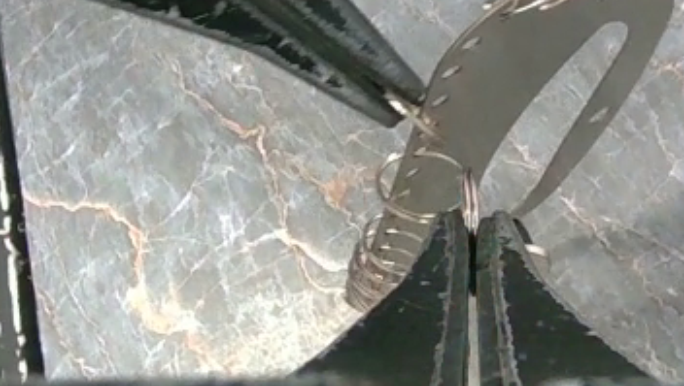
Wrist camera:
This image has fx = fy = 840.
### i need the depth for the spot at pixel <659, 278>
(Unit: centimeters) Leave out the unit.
29

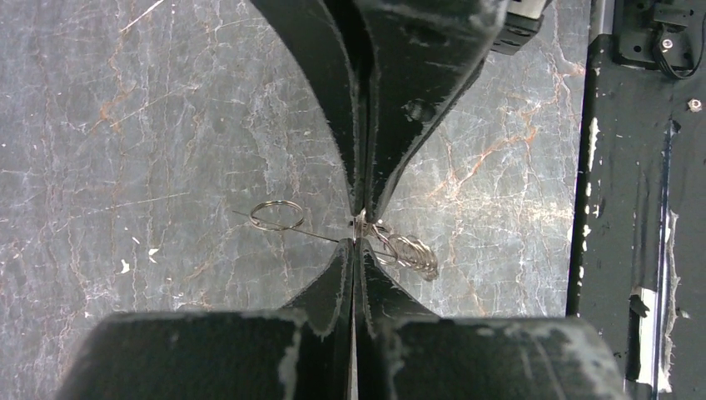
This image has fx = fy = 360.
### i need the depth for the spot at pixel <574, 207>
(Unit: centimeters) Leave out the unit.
29

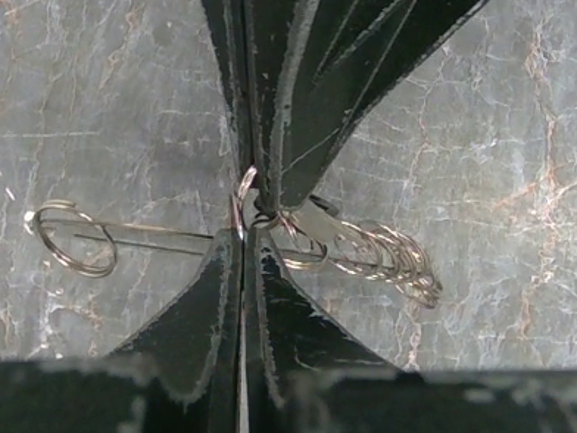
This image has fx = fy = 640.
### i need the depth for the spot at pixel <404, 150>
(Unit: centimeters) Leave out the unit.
30

